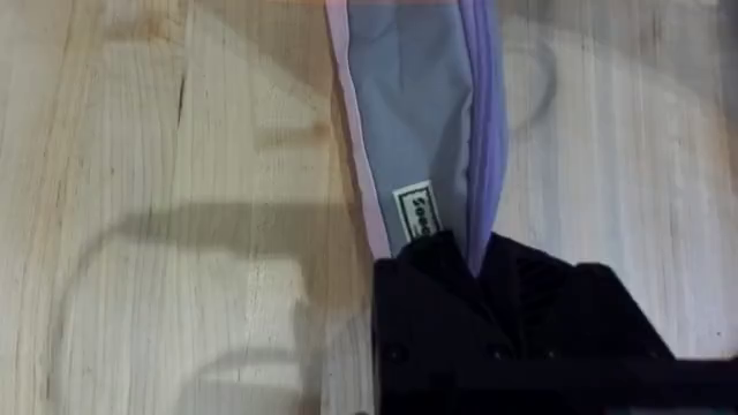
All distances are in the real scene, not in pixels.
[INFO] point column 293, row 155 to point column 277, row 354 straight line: 120 mm
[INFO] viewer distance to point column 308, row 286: 254 mm
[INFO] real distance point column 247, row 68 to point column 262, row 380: 189 mm
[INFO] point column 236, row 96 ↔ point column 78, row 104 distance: 89 mm
